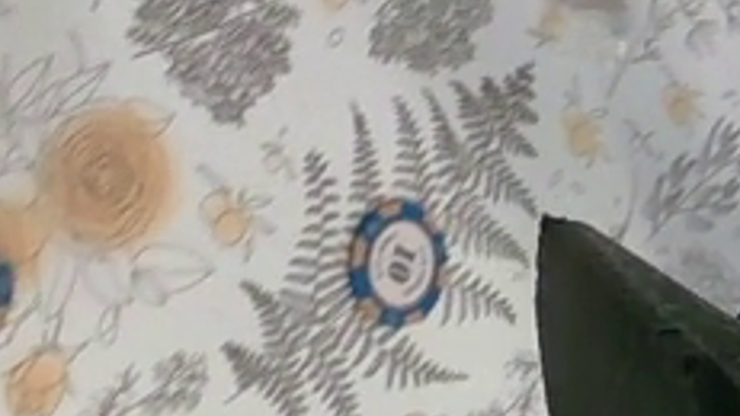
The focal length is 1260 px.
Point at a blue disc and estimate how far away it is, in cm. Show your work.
Pixel: (398, 244)
Opposite edges: (398, 203), (398, 328)
Apparent span = 328 - 203 = 125 px
Real span ≈ 4.0 cm
Depth = focal length · real span / apparent span = 1260 · 4.0 / 125 = 40.3 cm
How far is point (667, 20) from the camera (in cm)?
48.5
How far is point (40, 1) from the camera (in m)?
0.334
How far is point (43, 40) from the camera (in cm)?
33.3
